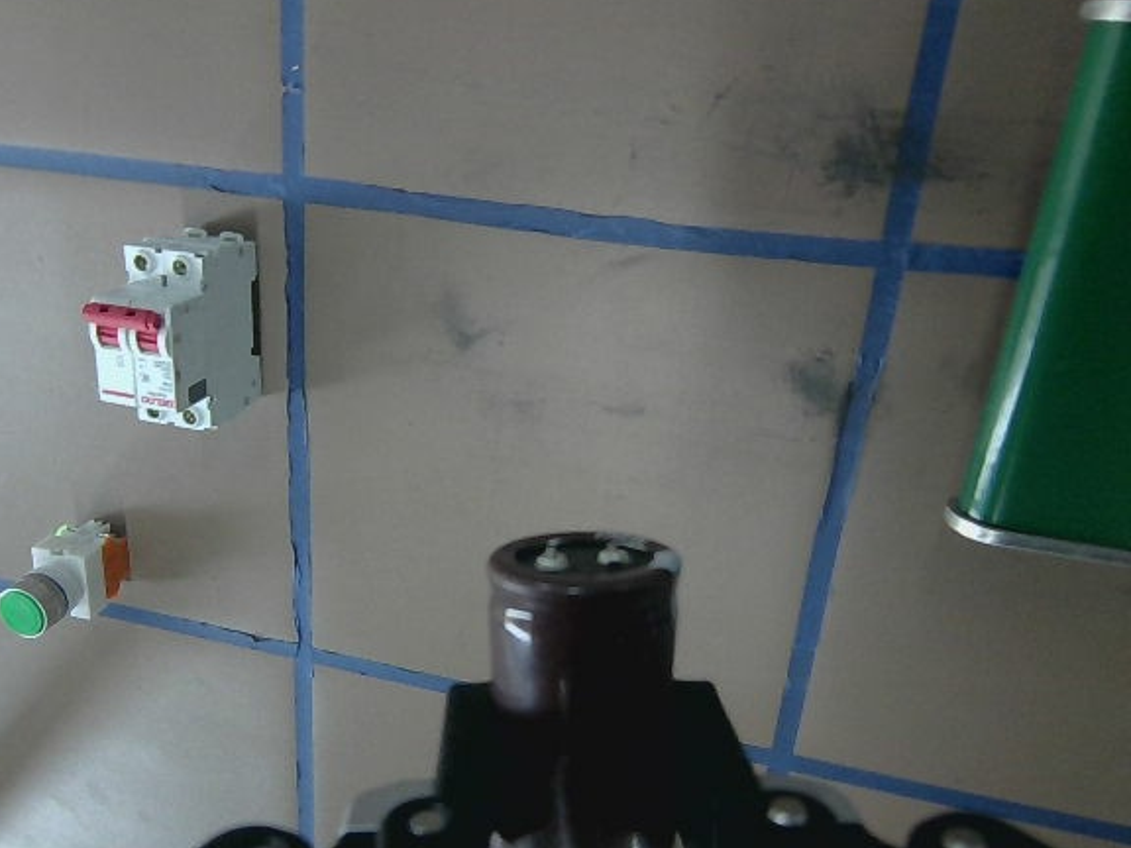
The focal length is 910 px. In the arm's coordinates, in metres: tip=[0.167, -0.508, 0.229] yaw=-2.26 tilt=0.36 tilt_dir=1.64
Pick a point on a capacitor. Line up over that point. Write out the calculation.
Capacitor: pixel (582, 627)
Where the gripper would land: (578, 739)
Offset right in the image ≈ 0.003 m
Offset up in the image ≈ 0.035 m
Image right, in the arm's axes = (cos(yaw), sin(yaw)) = (cos(-2.26), sin(-2.26)) = (-0.636, -0.772)
Image up, in the arm's axes = (-sin(yaw), cos(yaw)) = (0.772, -0.636)
Move = offset right × image right + offset up × image up = 0.003 × (-0.636, -0.772) + 0.035 × (0.772, -0.636) = (0.025, -0.025) m
Target = tip + move = (0.167, -0.508) + (0.025, -0.025) = (0.192, -0.533) m
Distance to move = √(0.025² + (-0.025)²) = 0.035 m
Lined up already (within 0.02 m)? 0.035 ≥ 0.02, so no
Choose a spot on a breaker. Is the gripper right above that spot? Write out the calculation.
Breaker: pixel (173, 330)
Where the gripper would land: (578, 739)
Offset right in the image ≈ -0.191 m
Offset up in the image ≈ 0.021 m
Image right, in the arm's axes = (cos(yaw), sin(yaw)) = (cos(-2.26), sin(-2.26)) = (-0.636, -0.772)
Image up, in the arm's axes = (-sin(yaw), cos(yaw)) = (0.772, -0.636)
Move = offset right × image right + offset up × image up = -0.191 × (-0.636, -0.772) + 0.021 × (0.772, -0.636) = (0.138, 0.134) m
Target = tip + move = (0.167, -0.508) + (0.138, 0.134) = (0.305, -0.374) m
Distance to move = √(0.138² + 0.134²) = 0.192 m
Lined up (within 0.02 m)? 0.192 ≥ 0.02, so no
